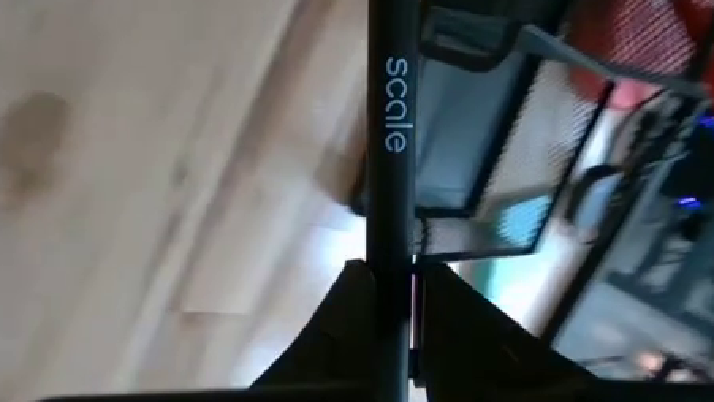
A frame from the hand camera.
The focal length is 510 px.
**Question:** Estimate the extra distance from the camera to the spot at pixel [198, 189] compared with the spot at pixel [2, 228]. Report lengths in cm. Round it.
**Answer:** 4

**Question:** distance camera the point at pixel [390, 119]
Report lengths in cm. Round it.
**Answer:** 9

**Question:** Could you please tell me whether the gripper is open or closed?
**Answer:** The gripper looks closed or nearly closed, with its dark fingers meeting near the middle.

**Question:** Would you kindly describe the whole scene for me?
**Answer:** A dark gripper part with white lettering runs down the middle of a blurry view. To the left is a pale wood-grain surface, and to the right are dark-framed mesh items with something red near the top corner. Small blue-violet lights glow at the right edge.

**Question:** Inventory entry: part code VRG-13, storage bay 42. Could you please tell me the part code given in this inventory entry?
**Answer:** VRG-13

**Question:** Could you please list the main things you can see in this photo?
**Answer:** Wooden surface, black gripper parts, dark mesh-sided items, something red

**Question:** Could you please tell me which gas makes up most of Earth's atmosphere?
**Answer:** Nitrogen

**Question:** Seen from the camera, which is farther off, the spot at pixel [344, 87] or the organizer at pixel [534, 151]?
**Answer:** organizer at pixel [534, 151]

